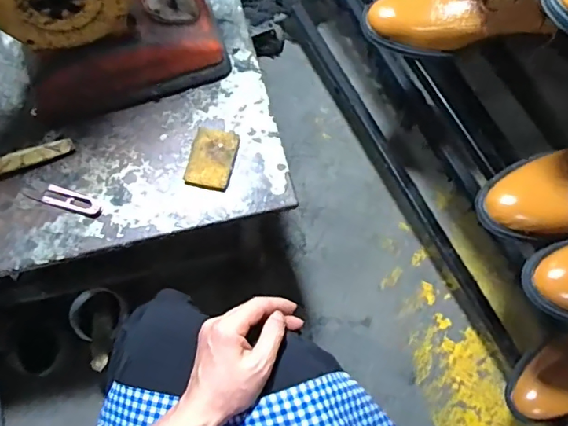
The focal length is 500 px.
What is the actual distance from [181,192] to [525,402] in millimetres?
586

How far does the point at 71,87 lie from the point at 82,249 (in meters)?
0.188

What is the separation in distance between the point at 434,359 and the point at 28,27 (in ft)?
2.640

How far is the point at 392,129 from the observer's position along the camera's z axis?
3.479 ft

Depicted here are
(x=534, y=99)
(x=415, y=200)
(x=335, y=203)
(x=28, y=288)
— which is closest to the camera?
(x=534, y=99)

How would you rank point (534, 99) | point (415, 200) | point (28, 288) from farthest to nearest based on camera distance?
point (415, 200) > point (28, 288) > point (534, 99)

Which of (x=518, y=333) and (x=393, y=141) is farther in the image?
(x=393, y=141)

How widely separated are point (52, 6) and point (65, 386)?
607 mm

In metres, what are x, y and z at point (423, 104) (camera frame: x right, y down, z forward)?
(0.261, -0.203, 0.953)

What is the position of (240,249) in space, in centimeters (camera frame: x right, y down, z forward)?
(-7.1, 5.9, 79.7)

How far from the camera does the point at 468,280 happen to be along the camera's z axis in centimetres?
83.4

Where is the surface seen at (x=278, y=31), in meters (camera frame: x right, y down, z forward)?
(-0.013, -0.372, 1.021)

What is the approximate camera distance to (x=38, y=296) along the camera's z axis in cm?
77.0

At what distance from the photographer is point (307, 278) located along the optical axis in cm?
93.3

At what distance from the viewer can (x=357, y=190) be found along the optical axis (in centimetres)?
104.9

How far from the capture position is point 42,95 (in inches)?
21.78

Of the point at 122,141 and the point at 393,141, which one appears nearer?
the point at 122,141

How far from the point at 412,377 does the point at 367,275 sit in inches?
7.57

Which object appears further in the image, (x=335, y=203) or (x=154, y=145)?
(x=335, y=203)

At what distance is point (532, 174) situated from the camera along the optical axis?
58.2 cm

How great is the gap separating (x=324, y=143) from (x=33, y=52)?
0.634 metres

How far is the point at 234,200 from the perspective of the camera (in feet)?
1.862

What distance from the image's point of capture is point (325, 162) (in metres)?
1.031
